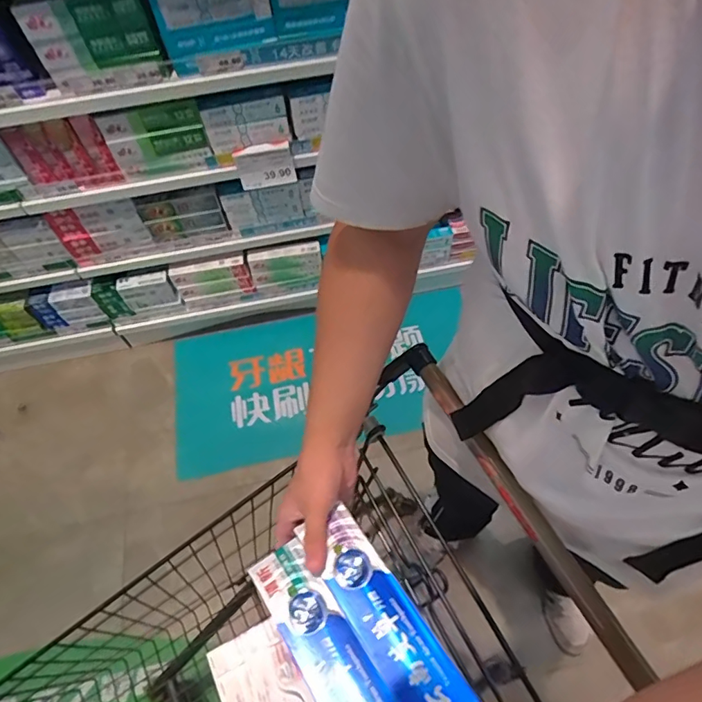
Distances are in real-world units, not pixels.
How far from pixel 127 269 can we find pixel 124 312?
156mm

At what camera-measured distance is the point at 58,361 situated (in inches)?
63.15

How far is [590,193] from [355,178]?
0.18 m

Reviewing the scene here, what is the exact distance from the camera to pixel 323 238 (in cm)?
145.9

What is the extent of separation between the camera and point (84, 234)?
1.29 meters

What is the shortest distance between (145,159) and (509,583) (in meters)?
1.40

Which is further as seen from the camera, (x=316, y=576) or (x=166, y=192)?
(x=166, y=192)

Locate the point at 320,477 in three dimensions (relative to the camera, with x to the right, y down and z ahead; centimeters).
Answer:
(-3.1, 12.8, 49.0)

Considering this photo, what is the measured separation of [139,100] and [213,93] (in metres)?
0.15

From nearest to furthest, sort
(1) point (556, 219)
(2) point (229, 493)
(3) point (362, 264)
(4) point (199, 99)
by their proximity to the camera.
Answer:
(1) point (556, 219) < (3) point (362, 264) < (4) point (199, 99) < (2) point (229, 493)

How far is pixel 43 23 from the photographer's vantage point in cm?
88.2

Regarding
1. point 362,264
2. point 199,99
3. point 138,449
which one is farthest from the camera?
point 138,449

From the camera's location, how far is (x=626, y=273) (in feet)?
0.83

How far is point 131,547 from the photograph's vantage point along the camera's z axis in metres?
1.25

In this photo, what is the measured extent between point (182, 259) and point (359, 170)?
116.9cm

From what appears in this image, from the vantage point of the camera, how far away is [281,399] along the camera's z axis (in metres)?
1.54

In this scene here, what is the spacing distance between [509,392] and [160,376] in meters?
1.47

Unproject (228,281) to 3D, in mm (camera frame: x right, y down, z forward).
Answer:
(-381, -216, 1502)

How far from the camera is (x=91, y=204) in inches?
47.85

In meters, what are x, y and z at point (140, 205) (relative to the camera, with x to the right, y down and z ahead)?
(-0.539, -0.374, 1.245)

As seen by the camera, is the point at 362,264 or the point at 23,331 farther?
the point at 23,331

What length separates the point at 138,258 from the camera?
1.39 m

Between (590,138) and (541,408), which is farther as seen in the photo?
(541,408)
